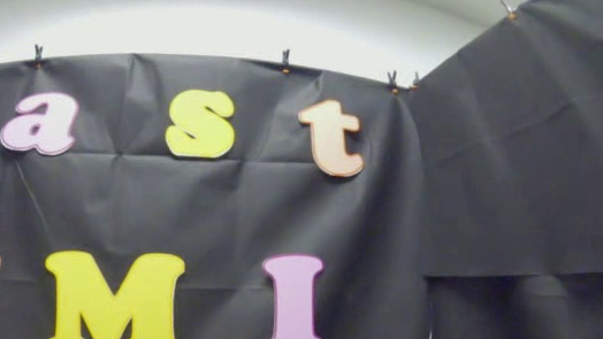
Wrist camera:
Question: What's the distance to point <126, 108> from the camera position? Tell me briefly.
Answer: Along the camera's viewing axis, point <126, 108> is 917 mm out.

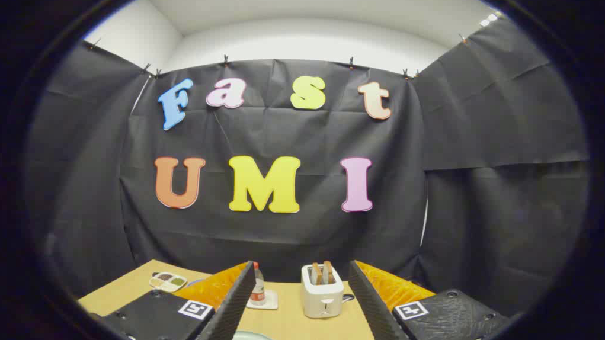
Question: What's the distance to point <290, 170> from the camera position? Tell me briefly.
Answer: Along the camera's viewing axis, point <290, 170> is 895 mm out.

